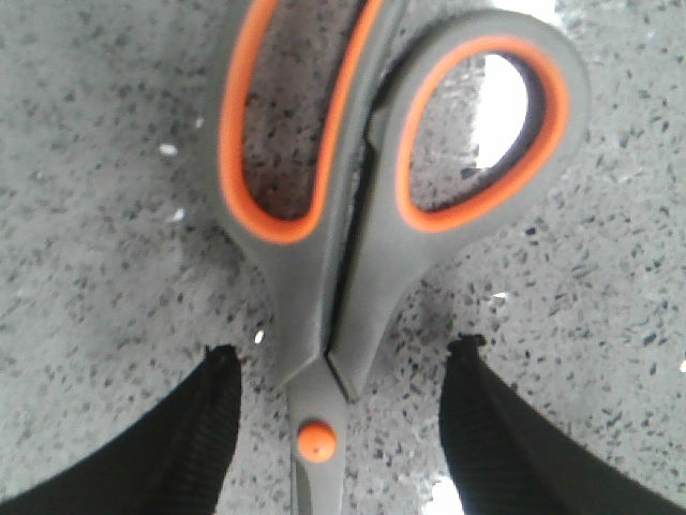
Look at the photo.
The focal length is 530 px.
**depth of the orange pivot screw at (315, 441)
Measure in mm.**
It's 139 mm away.

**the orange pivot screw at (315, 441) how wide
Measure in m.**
Around 0.010 m, I'd say.

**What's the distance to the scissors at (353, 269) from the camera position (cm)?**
Looks like 12.6 cm.

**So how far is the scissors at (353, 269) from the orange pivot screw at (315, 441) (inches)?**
About 1.9 in.

